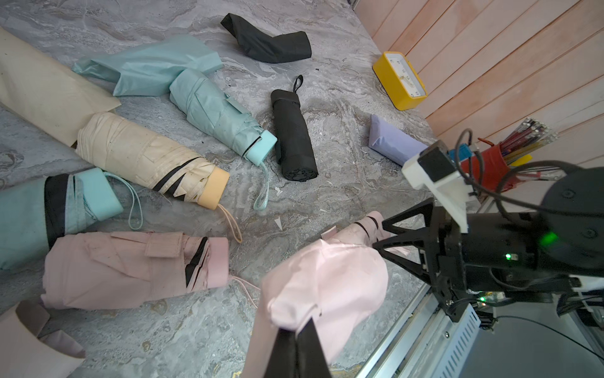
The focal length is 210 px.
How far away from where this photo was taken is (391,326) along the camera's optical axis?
1.086ft

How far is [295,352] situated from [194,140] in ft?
1.00

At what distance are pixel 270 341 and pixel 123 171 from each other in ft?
0.83

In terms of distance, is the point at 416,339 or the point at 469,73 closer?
the point at 416,339

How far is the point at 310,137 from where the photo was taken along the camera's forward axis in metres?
0.40

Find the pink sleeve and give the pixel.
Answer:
(327, 281)

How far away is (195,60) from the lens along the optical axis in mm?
318

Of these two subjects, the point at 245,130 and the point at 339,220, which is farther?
the point at 339,220

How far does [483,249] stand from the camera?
8.66 inches

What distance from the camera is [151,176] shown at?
23.7cm

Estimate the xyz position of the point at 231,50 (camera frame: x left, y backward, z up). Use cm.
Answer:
(12.1, -39.6, 25.1)

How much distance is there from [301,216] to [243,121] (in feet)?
0.52

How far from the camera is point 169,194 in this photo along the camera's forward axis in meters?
0.27

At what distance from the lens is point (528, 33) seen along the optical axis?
0.47 m

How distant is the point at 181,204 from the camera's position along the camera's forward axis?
272 mm

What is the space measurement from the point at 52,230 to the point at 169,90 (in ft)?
0.69

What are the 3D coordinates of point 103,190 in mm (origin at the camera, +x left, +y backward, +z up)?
(205, -225, 4)

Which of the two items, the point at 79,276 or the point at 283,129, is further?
the point at 283,129
